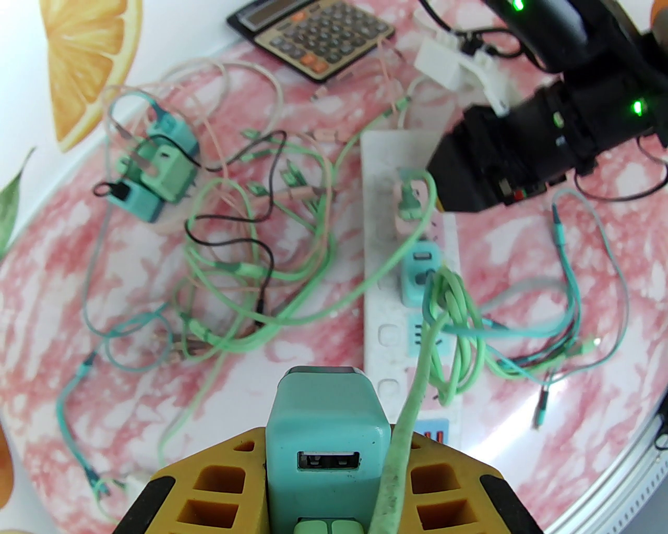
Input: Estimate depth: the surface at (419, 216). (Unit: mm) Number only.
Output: 223
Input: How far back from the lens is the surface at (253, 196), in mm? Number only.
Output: 340
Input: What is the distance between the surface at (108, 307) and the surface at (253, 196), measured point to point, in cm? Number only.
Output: 20.4
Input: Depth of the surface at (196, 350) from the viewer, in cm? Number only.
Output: 31.0
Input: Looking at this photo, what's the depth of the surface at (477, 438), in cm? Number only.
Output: 25.9
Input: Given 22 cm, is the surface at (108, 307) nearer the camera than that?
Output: Nope
